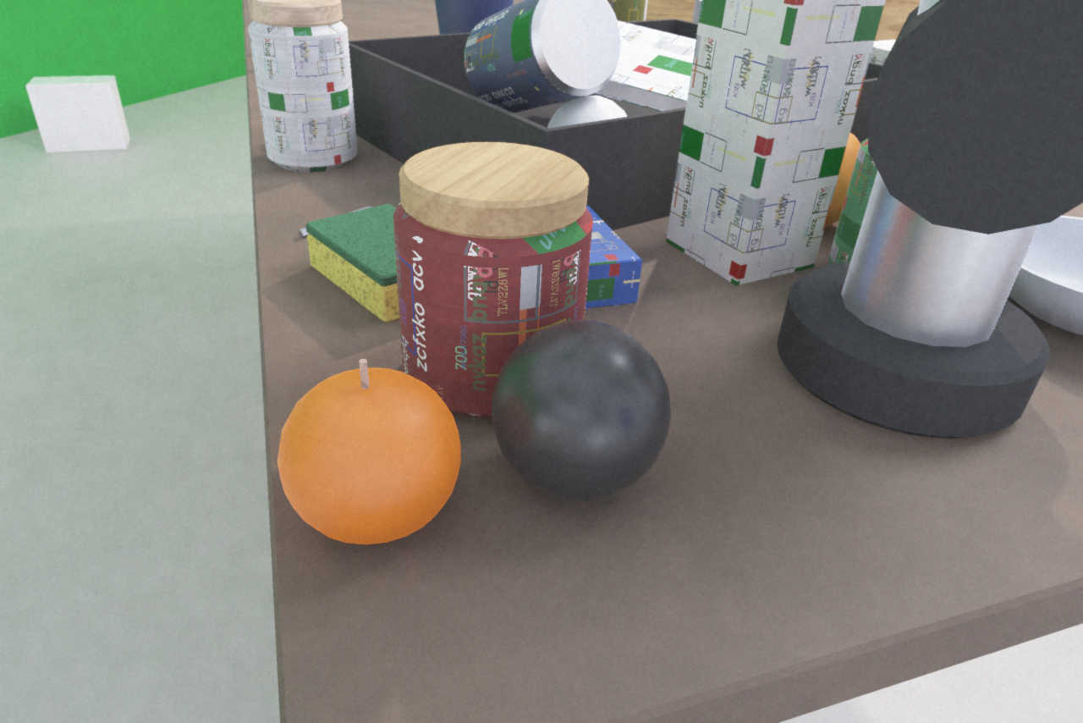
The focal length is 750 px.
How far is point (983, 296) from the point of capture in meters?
0.318

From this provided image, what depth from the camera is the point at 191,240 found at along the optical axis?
207.0cm

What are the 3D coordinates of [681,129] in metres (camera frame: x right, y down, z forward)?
(0.095, -0.157, 0.508)

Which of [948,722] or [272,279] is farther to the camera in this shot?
[948,722]

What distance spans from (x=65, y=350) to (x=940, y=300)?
1.724 m

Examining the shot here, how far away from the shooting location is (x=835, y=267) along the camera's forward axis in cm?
39.7

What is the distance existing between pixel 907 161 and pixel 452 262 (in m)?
0.178

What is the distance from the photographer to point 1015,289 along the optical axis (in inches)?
16.32

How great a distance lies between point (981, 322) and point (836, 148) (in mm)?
151

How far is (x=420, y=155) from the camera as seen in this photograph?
1.034 feet

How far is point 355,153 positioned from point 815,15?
1.196 ft

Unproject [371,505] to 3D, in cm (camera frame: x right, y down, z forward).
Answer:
(-5.3, 4.5, 23.4)

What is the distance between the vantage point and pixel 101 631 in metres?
1.015

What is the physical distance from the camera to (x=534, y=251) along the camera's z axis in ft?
0.935

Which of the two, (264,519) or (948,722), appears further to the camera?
(264,519)

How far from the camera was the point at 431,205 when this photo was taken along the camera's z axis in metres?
0.281

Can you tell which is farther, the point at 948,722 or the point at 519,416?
the point at 948,722
